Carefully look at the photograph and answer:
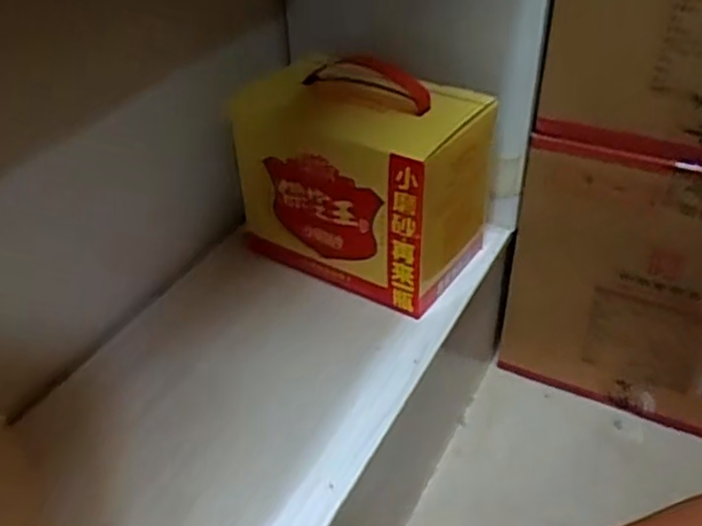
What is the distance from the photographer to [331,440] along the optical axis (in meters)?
0.512

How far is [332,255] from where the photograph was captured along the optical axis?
23.99 inches

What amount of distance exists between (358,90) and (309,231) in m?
0.125

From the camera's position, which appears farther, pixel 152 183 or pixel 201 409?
pixel 152 183

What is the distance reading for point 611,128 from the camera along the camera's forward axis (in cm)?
60.4

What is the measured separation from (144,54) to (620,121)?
1.562ft

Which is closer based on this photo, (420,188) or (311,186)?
(420,188)

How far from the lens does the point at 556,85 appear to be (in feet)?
1.967

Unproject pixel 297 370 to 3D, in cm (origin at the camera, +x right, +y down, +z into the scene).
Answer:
(-4.3, 8.7, 56.9)

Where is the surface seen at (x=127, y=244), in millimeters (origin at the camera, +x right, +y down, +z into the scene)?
(-206, -17, 647)

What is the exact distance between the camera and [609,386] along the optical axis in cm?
76.5

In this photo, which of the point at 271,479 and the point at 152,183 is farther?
the point at 152,183

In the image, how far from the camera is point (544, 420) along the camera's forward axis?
0.776 metres

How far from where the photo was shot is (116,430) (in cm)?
50.2

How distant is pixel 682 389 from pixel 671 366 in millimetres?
30

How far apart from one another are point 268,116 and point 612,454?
495mm

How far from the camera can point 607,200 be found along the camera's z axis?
2.163 ft

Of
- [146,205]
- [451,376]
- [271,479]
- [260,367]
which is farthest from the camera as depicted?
[451,376]

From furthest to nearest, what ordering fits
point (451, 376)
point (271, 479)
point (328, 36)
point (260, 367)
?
point (451, 376) → point (328, 36) → point (260, 367) → point (271, 479)

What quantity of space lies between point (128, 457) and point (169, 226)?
0.236 m

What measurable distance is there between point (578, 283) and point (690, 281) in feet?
0.389

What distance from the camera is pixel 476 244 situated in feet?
2.205

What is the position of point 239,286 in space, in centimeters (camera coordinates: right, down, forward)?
(-10.2, 2.1, 63.9)
